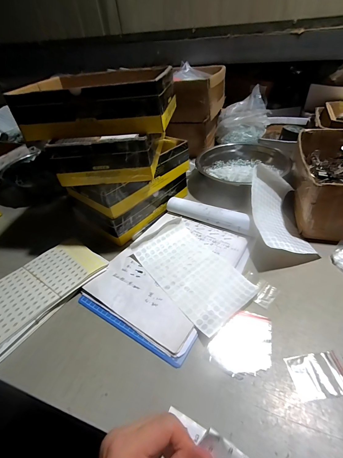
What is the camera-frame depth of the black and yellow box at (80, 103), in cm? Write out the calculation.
Edges: (9, 109), (175, 97)
Physical span across the view: about 31.0 cm
Span in the image = sqrt((175 - 9)^2 + (109 - 97)^2) = 166 px
Focal length: about 240 px
Distance = focal length * physical span / span in the image = 240 * 31.0 / 166 = 44.8 cm
